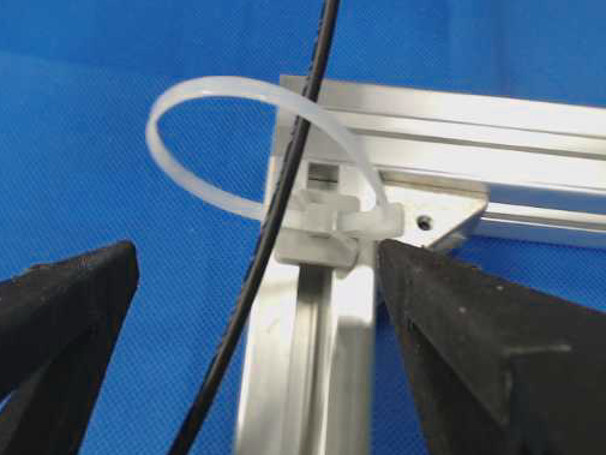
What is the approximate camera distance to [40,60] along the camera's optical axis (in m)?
0.251

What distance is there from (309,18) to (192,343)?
0.409ft

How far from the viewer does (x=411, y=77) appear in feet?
0.844

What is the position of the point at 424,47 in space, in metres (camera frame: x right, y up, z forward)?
(0.041, 0.061, 0.265)

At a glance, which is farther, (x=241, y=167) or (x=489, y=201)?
(x=241, y=167)

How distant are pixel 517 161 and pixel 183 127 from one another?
0.331 ft

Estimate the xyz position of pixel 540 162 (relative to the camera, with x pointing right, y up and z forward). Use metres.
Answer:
(0.062, 0.017, 0.207)

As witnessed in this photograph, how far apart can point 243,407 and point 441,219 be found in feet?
0.233

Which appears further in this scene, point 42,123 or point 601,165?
point 42,123

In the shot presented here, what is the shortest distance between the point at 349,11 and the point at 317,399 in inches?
5.78

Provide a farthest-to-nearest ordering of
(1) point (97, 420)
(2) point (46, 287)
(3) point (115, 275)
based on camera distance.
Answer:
(1) point (97, 420) > (3) point (115, 275) > (2) point (46, 287)

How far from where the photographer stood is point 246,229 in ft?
0.734

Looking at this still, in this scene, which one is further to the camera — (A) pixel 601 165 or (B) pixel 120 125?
(B) pixel 120 125

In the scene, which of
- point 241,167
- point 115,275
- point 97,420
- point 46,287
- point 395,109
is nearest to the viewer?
point 46,287

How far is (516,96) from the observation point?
10.08 inches

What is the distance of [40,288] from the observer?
110mm

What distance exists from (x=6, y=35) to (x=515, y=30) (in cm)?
17.3

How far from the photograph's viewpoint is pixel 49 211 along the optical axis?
222mm

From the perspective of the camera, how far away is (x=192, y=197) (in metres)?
0.228

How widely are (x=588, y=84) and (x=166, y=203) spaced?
0.473 ft

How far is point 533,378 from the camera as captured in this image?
80 mm

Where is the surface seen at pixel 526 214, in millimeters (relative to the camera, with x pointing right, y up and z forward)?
(61, 4, 214)

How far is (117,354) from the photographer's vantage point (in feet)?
0.661
